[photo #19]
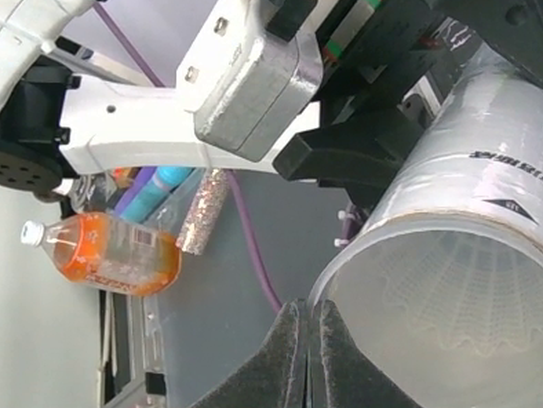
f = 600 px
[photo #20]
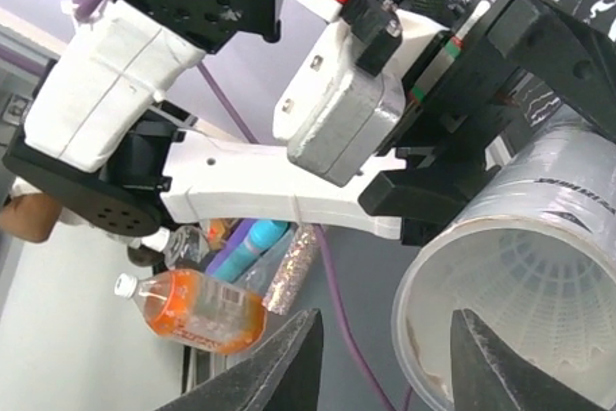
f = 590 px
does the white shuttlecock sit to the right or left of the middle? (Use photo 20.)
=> right
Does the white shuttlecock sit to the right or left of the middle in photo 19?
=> right
